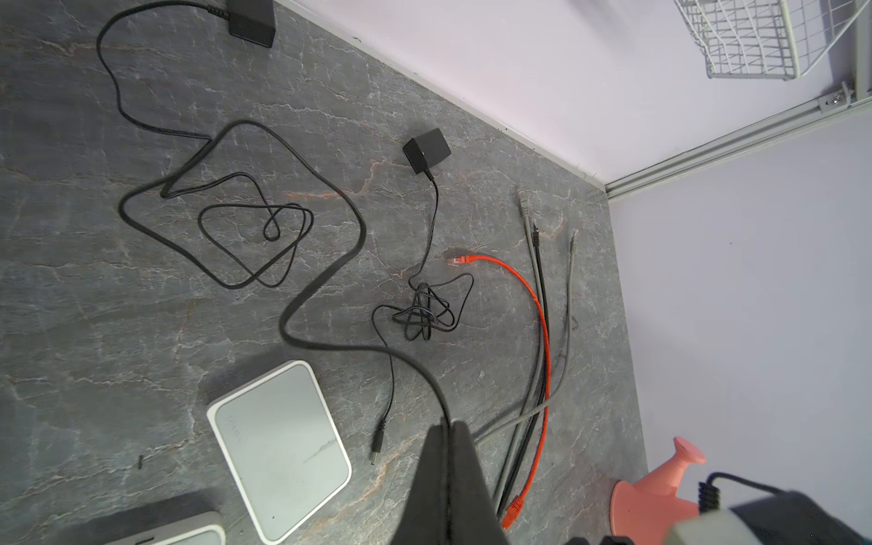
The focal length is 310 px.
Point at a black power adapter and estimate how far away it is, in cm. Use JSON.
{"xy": [255, 32], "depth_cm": 28.0}
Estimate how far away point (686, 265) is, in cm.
67.3
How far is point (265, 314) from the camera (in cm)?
25.6
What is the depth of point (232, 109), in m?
0.269
